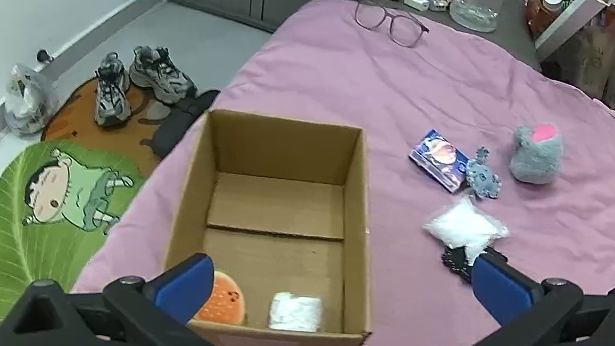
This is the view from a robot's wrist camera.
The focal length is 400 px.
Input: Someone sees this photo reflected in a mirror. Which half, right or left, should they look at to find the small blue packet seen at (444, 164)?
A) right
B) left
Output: B
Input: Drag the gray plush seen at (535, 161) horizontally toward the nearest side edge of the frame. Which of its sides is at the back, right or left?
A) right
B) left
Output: B
